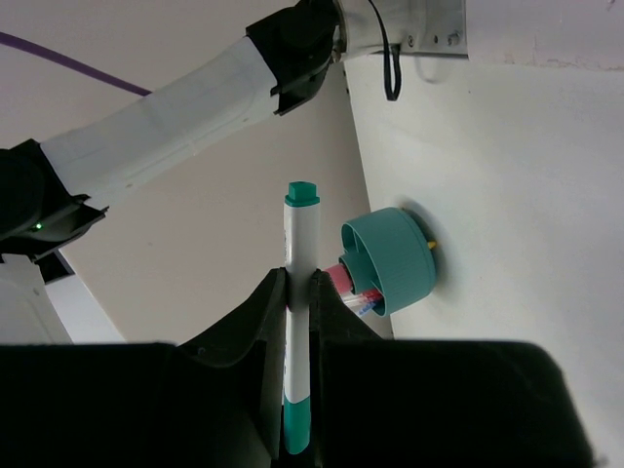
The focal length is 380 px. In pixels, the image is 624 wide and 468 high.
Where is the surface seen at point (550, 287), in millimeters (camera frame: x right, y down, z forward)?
(207, 46, 333)

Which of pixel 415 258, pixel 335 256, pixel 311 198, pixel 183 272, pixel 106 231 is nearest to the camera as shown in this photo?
pixel 311 198

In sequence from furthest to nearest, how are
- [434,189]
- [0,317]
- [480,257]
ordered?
[434,189], [480,257], [0,317]

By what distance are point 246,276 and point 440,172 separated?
1.664 feet

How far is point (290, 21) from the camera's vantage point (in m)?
0.317

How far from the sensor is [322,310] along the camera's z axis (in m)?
0.103

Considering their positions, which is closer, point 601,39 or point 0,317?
point 601,39

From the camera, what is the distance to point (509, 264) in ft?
1.242

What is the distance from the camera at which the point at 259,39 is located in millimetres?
319

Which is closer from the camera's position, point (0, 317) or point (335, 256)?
point (0, 317)

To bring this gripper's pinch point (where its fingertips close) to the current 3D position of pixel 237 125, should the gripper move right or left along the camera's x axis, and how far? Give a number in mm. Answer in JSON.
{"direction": "left", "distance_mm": 63}

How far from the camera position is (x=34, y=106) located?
574 millimetres

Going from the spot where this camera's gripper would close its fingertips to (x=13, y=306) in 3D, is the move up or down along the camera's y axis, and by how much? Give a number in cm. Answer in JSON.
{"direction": "down", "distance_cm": 3.7}

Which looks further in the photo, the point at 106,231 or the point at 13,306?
the point at 106,231

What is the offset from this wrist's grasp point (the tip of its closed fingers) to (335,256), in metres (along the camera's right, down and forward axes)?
(0.053, 0.033, 0.724)

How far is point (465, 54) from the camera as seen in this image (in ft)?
1.085

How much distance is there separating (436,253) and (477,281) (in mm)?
86

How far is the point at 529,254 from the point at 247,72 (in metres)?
0.297

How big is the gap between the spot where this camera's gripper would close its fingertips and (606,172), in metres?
0.226

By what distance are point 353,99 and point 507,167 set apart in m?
0.338

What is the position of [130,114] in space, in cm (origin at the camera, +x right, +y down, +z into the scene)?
(-15.0, -9.7, 30.7)

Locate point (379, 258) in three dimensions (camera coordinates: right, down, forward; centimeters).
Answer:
(8.3, 3.1, 49.5)

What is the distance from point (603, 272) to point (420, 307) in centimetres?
40.2

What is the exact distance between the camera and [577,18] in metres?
0.224

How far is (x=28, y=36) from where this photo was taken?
1.771 ft

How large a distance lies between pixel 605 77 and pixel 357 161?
576mm

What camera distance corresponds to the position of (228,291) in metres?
0.824
